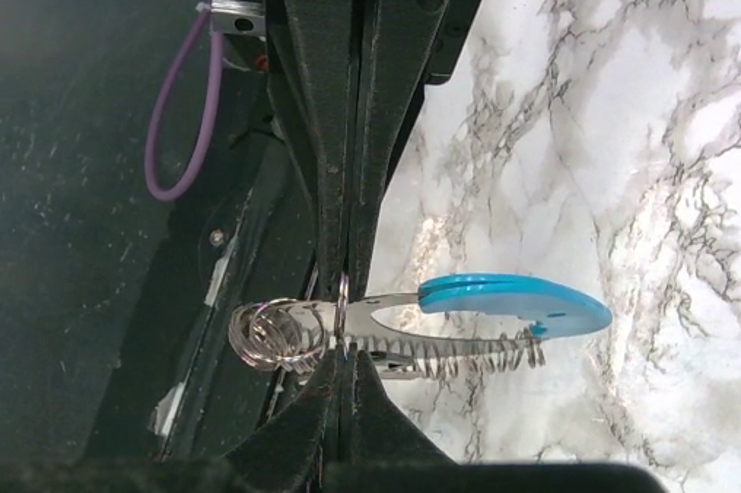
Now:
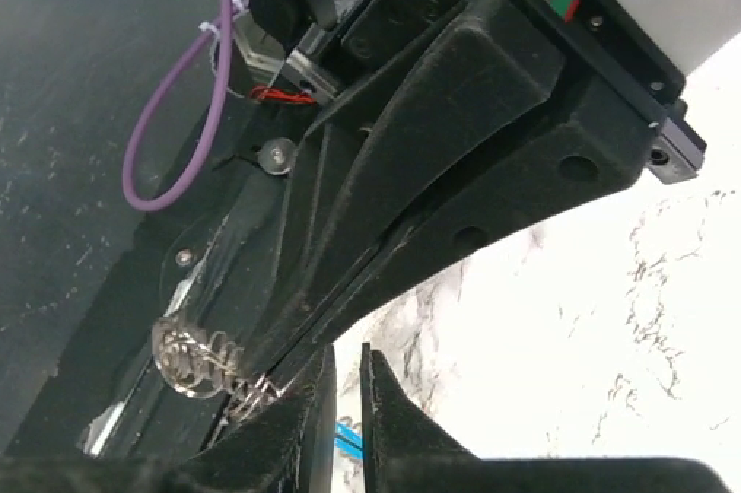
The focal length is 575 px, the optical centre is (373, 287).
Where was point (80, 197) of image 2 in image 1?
[114, 196]
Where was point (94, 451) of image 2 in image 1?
[164, 431]
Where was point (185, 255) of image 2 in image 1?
[218, 235]
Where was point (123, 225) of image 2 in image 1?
[156, 216]
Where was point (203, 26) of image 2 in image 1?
[199, 7]
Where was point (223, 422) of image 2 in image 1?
[279, 389]
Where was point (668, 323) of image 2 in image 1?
[713, 223]
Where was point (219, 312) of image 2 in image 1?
[258, 285]
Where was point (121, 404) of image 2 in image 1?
[182, 385]
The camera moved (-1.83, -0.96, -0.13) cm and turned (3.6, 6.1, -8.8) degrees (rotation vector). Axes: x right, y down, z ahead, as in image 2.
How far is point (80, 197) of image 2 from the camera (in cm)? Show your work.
In image 1: (114, 196)
Lens distortion: small
Without the rotation = (114, 196) rotated by (-3.6, -6.1, 8.8) degrees = (55, 184)
Disparity in x = 55 − 80 = -25 px
Pixels from centre = 55 − 373 = -318 px
Depth = (focal length × move right − pixels from centre × move ahead) ÷ disparity = (575 × (-1.83) − (-318) × (-0.13)) ÷ (-25) = (-1052.25 − 41.34) ÷ (-25) = -1093.59 ÷ (-25) = 43.7 cm
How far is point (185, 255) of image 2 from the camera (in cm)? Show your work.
In image 1: (218, 235)
Lens distortion: small
Without the rotation = (218, 235) rotated by (-3.6, -6.1, 8.8) degrees = (159, 241)
Disparity in x = 159 − 185 = -26 px
Pixels from centre = 159 − 373 = -214 px
Depth = (focal length × move right − pixels from centre × move ahead) ÷ disparity = (575 × (-1.83) − (-214) × (-0.13)) ÷ (-26) = (-1052.25 − 27.82) ÷ (-26) = -1080.07 ÷ (-26) = 41.5 cm
